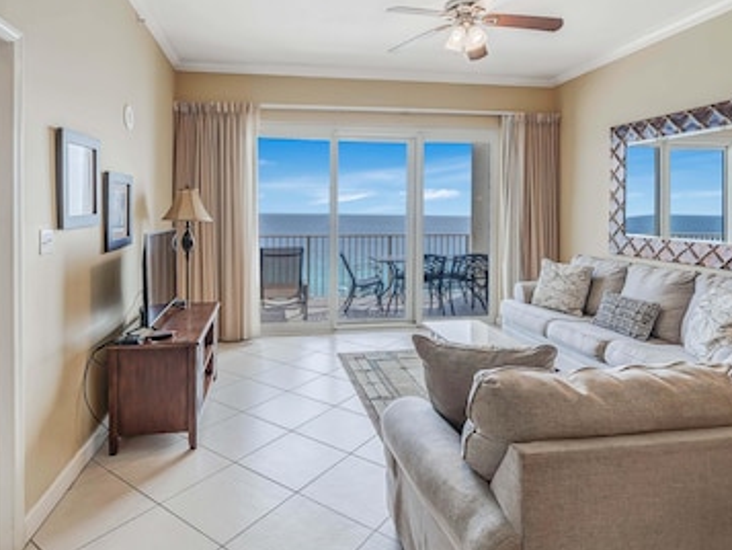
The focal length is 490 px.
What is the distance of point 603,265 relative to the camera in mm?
4433

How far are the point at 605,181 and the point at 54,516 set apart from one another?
15.9ft

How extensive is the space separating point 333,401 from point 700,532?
2537 mm

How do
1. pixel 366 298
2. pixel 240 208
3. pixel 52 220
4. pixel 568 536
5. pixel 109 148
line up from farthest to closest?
pixel 366 298, pixel 240 208, pixel 109 148, pixel 52 220, pixel 568 536

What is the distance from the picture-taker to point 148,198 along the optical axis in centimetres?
395

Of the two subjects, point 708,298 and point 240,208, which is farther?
point 240,208

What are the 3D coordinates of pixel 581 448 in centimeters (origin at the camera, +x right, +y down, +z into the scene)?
(52, 40, 127)

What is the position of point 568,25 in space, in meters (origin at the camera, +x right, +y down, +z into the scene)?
(1.62, -2.03, 3.79)

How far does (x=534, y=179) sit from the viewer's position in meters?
5.41

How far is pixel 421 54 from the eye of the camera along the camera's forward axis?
4.46m

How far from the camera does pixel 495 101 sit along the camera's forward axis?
17.3 feet

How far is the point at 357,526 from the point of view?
7.52ft

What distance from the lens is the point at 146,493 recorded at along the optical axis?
251cm

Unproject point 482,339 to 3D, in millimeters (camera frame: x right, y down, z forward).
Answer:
(867, 445, 3824)

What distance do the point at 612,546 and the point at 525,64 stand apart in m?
4.62

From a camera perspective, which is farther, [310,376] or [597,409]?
[310,376]

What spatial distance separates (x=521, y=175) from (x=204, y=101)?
11.4 feet

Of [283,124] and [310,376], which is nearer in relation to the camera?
[310,376]

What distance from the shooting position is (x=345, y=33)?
12.8 feet

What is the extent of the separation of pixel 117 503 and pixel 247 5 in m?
3.17

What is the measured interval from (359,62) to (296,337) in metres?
2.90

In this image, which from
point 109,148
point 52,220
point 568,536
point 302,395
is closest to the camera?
point 568,536

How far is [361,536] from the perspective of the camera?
87.7 inches
